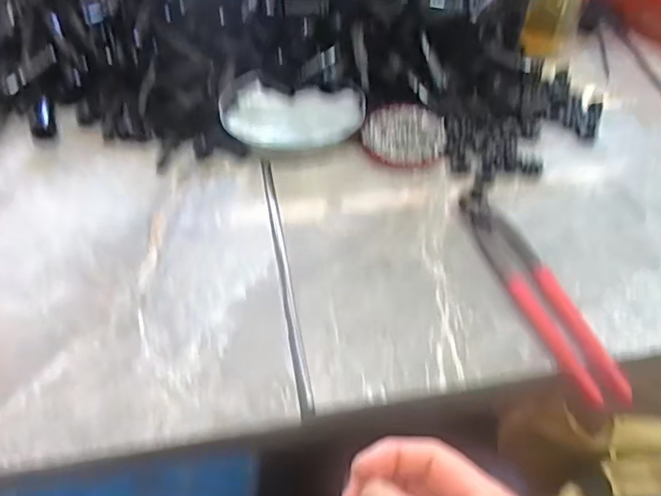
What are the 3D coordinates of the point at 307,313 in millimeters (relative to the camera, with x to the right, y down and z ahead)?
(-18, 50, 422)

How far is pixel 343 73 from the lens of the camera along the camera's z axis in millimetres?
561

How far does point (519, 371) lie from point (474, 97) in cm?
29.9

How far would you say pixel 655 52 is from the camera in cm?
64.7

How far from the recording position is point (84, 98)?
549 mm

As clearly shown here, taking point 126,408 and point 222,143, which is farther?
point 222,143

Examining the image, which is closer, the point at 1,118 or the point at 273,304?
the point at 273,304

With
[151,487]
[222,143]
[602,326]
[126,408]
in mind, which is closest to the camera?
[126,408]

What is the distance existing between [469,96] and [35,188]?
0.424 meters

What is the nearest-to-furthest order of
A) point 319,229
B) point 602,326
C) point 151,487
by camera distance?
point 602,326, point 319,229, point 151,487

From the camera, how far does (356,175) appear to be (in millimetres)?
517

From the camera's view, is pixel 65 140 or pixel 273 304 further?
pixel 65 140

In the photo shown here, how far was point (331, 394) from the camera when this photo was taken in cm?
38.4

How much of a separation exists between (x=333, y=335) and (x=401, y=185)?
0.169 metres

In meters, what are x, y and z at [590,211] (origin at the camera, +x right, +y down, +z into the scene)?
(0.227, -0.032, 0.491)

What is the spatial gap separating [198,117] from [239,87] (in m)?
0.053

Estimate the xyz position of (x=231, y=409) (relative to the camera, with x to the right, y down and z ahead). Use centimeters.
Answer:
(-6.7, 10.8, 37.5)

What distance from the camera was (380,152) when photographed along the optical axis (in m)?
0.525

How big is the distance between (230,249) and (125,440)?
165mm

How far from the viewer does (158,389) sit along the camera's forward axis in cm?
38.1

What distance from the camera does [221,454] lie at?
1.048m

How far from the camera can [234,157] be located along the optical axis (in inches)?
20.43

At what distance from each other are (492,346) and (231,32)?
15.41 inches
